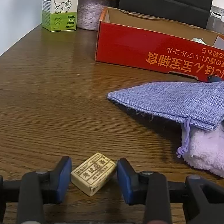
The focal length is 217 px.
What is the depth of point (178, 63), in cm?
35.2
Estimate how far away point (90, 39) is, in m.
0.48
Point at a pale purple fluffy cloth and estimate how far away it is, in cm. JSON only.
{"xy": [212, 149], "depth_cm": 16.8}
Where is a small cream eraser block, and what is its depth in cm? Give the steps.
Position in the image: (93, 174)
Edges: (78, 188), (107, 157)
Span in pixels = √((107 - 78)² + (188 - 157)²) = 42 px
Actual span ≈ 3.2 cm
Depth = focal length · actual span / span in pixels = 217 · 3.2 / 42 = 16.5 cm
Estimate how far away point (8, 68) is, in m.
0.31
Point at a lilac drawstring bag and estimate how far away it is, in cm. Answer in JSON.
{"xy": [177, 100], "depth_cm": 21.4}
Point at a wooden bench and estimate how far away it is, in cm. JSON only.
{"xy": [26, 108], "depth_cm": 23.5}
